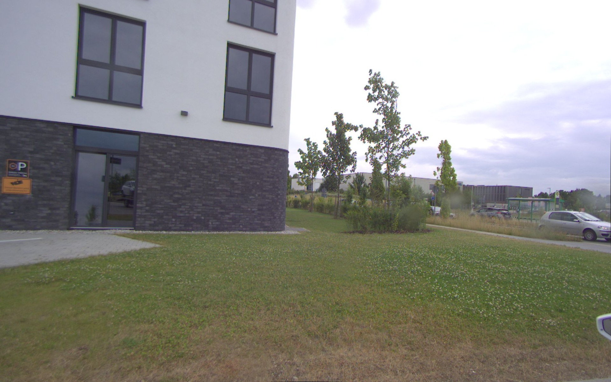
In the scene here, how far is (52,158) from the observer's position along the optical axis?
859 centimetres

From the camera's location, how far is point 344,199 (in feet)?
73.8

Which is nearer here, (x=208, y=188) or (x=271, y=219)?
(x=208, y=188)

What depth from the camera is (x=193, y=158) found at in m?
10.1

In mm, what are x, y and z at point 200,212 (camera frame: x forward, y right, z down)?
(10225, -3491, 601)

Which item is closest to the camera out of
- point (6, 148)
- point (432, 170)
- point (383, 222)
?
point (6, 148)

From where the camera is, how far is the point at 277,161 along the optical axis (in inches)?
443

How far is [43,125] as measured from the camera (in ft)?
27.8

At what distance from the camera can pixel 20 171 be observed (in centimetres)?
835

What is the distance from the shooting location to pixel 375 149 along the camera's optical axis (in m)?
13.5

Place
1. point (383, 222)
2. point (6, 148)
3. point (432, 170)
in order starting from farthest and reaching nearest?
point (432, 170) > point (383, 222) > point (6, 148)

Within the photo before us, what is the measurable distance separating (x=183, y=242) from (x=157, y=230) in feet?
7.44

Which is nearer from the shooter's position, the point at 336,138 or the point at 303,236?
the point at 303,236

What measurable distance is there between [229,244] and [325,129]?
47.1ft

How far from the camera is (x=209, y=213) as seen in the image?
1033cm

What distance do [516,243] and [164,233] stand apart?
10398 millimetres

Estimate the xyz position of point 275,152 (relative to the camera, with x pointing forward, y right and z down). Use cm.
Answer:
(1123, -118, -141)

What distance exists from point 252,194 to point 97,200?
183 inches

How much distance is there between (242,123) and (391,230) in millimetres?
6616

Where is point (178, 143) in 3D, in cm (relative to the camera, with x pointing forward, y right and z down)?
(987, -409, -151)

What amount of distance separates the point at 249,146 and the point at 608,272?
9.70 metres

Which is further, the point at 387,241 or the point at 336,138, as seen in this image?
the point at 336,138

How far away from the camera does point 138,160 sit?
372 inches
